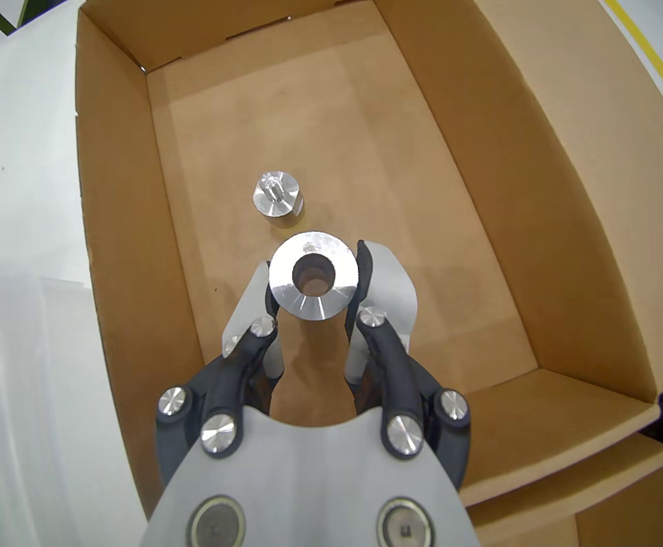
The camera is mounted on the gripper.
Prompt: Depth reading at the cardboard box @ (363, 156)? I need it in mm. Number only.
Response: 172

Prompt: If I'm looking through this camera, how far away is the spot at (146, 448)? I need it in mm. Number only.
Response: 101

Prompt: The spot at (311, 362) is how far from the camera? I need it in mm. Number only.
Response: 155

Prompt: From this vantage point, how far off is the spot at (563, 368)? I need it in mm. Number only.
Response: 127

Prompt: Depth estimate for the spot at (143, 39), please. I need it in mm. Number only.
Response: 172

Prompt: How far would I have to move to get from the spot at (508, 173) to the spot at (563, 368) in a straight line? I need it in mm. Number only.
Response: 111

